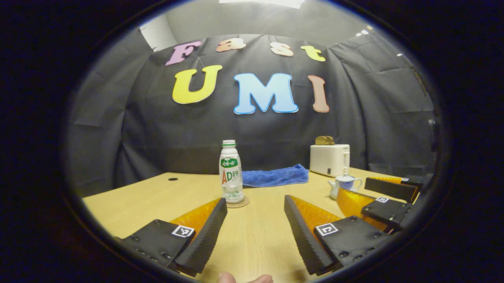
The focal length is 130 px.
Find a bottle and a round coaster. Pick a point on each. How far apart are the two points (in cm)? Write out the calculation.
Bottle: at (230, 163), depth ≈ 34.1 cm
Round coaster: at (231, 205), depth ≈ 33.3 cm
Offset across the image ≈ 14.8 cm
Depth offset = 34.1 - 33.3 = 0.8 cm
Distance = sqrt(offset across the image^2 + depth offset^2) = sqrt(14.8^2 + 0.8^2) = 14.8 cm
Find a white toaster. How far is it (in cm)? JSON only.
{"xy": [329, 156], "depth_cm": 53.1}
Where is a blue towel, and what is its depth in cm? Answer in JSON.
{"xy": [293, 175], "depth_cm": 54.3}
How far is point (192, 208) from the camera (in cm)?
30.5
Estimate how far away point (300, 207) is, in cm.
11.1
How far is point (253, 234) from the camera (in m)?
0.20
